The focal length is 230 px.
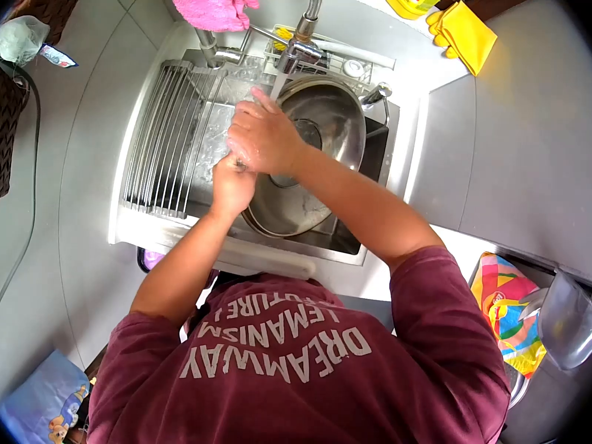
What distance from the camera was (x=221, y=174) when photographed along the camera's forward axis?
0.323 meters

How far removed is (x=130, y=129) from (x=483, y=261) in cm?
113.2

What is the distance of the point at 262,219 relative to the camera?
0.445 meters

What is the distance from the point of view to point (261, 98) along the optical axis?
29.5cm

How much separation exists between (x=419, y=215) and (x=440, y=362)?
184 mm

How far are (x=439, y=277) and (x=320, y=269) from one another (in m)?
0.365

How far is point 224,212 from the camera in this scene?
32.3 centimetres

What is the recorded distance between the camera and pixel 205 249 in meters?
0.307

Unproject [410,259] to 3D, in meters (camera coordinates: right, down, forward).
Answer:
(0.139, 0.046, 0.249)

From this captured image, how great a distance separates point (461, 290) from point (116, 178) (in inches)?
25.62

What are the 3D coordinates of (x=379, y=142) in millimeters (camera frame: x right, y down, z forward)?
(225, -211, 553)

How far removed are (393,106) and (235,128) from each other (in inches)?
17.36

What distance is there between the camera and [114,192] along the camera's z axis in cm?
40.1

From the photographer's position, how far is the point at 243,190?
33.5cm

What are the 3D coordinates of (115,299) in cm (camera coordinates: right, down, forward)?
(-48.4, 21.3, 44.2)

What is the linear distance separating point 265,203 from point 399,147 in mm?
374

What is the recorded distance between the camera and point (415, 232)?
0.261 m

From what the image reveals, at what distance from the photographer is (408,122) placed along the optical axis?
0.514 m
